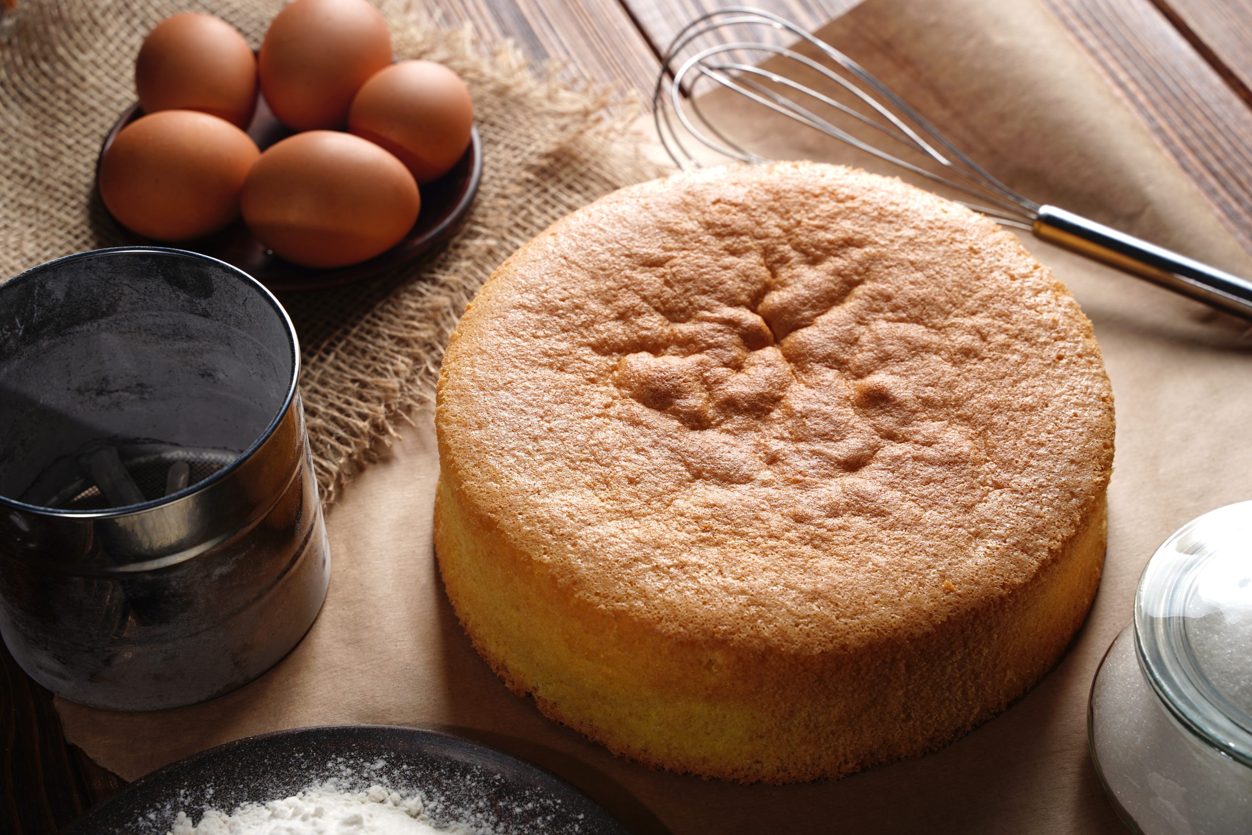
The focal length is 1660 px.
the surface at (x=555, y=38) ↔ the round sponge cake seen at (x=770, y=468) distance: 12.5 inches.
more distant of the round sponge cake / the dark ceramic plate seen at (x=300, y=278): The dark ceramic plate.
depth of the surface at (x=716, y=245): 21.3 inches.
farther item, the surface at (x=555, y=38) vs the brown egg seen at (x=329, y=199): The surface at (x=555, y=38).
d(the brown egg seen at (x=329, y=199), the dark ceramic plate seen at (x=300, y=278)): 1.4 inches.
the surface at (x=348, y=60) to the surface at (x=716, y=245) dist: 6.9 inches.
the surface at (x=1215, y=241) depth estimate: 25.1 inches.
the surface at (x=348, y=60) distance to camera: 24.5 inches.
